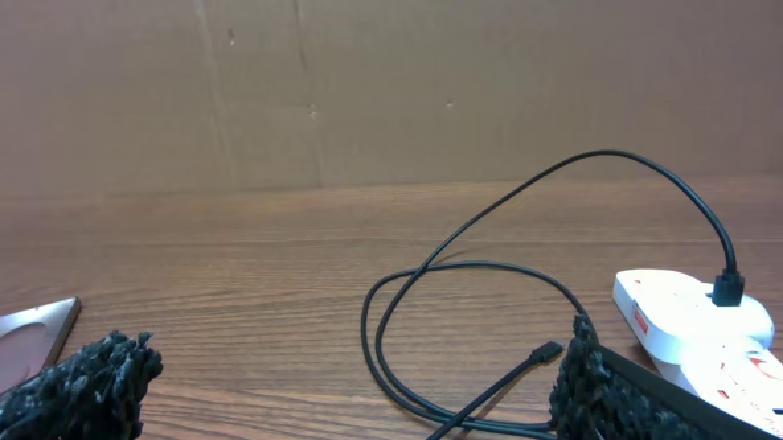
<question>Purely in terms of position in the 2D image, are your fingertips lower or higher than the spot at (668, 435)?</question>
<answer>higher</answer>
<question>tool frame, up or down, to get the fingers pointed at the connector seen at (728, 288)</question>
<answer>down</answer>
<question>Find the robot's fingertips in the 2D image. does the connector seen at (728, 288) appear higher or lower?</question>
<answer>higher</answer>
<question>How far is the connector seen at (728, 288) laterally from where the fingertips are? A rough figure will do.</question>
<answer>right by 23 cm</answer>
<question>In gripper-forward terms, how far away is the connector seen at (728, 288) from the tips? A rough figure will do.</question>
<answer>15 cm</answer>
